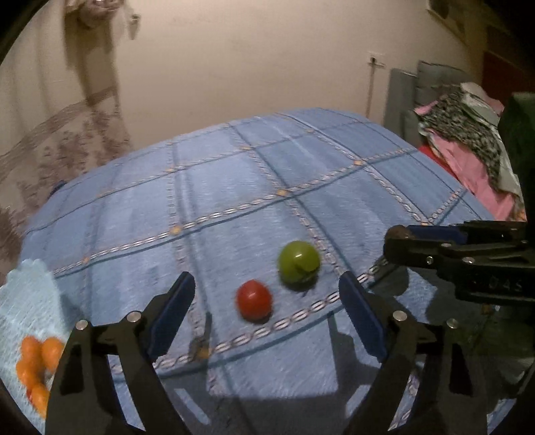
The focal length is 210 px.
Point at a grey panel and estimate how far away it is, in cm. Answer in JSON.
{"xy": [401, 100], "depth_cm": 103.7}
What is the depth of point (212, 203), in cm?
23.3
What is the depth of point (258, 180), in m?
0.258
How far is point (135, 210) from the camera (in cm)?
22.9
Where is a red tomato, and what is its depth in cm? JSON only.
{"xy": [253, 298], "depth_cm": 13.3}
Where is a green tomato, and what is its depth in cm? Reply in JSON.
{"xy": [298, 261], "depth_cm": 14.6}
